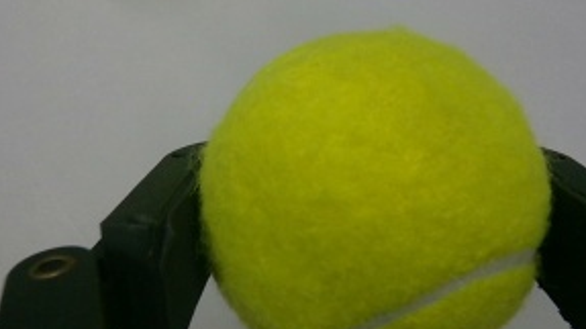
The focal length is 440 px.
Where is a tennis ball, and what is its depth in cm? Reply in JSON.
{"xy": [376, 176], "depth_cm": 6.8}
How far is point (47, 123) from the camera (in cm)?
17.4
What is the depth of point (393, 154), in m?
0.069
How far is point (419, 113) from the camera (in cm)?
7.1
